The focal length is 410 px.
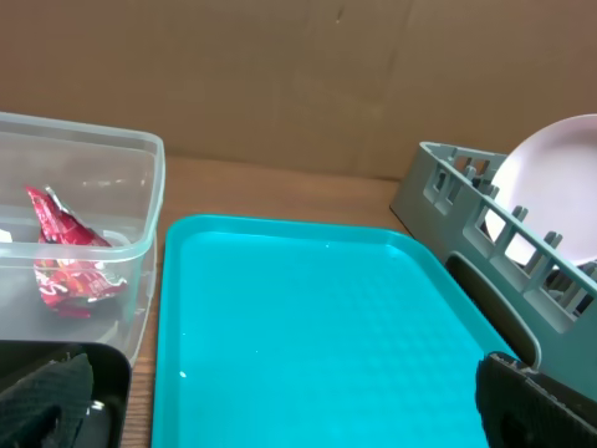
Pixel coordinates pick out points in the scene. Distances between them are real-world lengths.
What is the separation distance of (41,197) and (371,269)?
326 millimetres

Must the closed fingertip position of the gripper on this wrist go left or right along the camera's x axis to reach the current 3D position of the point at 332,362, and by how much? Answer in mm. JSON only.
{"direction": "right", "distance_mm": 31}

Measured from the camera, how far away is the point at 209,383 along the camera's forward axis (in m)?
0.277

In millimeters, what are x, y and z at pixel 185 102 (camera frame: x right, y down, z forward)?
(-156, -168, 553)

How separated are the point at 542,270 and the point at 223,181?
15.22 inches

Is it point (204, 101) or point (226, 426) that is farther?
point (204, 101)

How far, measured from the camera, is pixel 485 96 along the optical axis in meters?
0.661

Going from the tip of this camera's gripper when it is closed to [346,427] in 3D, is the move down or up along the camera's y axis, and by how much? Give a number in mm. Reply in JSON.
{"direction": "down", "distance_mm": 104}

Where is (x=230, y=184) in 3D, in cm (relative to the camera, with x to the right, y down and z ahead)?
(-9.3, -5.3, 54.8)

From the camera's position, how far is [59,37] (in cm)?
47.9

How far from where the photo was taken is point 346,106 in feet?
2.009

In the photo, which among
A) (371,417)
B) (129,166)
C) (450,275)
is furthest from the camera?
(450,275)

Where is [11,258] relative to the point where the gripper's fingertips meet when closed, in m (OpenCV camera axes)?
(-0.141, -0.017, 0.103)

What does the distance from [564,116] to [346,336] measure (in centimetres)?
63.1

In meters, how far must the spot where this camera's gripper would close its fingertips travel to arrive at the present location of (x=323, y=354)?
0.243

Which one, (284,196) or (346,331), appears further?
(284,196)

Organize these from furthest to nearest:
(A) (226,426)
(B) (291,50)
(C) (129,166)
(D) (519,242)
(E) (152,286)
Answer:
(B) (291,50) > (D) (519,242) > (C) (129,166) > (E) (152,286) > (A) (226,426)

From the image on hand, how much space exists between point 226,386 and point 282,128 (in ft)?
1.368

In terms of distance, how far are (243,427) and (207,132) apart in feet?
1.411

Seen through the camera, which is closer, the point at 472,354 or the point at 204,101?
the point at 472,354

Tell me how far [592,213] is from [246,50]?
0.455 metres

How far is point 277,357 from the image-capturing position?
312mm

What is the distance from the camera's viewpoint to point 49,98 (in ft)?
1.680

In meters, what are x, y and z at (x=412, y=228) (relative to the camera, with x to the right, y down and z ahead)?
(0.154, 0.006, 0.554)

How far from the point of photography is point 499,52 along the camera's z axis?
62.6 cm

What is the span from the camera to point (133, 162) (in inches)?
14.10

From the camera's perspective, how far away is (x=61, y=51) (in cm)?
48.7
